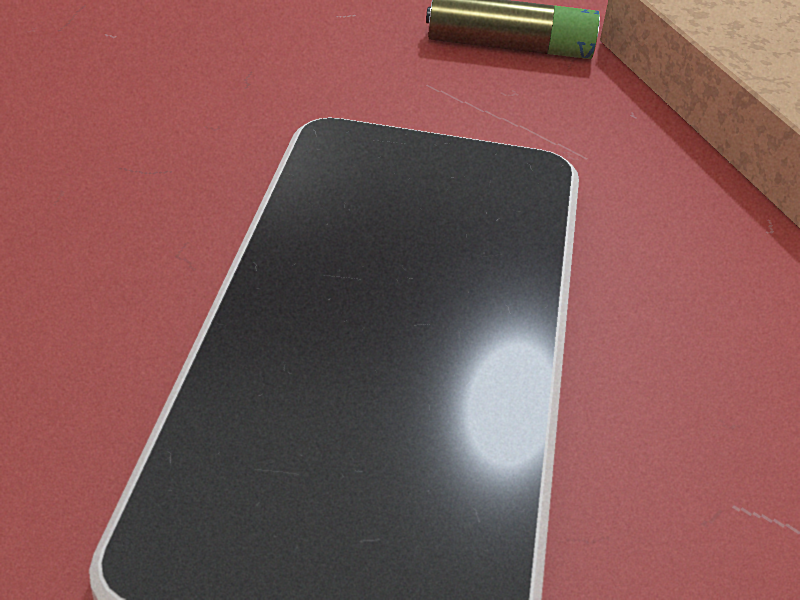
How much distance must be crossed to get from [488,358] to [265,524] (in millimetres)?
58

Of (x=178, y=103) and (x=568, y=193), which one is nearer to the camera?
(x=568, y=193)

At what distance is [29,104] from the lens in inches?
11.21

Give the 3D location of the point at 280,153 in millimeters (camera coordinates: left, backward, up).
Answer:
(31, -276, 38)

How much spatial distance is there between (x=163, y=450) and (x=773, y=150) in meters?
0.170

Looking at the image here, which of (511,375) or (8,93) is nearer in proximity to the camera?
(511,375)

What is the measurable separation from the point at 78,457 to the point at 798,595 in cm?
13.0

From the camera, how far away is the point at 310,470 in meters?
0.187

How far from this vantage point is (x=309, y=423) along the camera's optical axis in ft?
0.642

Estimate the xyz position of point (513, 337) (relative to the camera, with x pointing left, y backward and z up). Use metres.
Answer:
(-0.023, -0.217, -0.008)

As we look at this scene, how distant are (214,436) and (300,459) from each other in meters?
0.016

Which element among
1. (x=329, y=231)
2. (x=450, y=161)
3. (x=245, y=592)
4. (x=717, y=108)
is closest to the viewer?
(x=245, y=592)

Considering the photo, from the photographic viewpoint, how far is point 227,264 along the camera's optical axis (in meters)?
0.241

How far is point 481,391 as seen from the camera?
0.205 m

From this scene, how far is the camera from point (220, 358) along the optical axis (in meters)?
0.207

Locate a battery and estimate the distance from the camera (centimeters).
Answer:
(515, 26), 31.6 centimeters

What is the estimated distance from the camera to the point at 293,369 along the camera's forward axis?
0.206 m

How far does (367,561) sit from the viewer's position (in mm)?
174
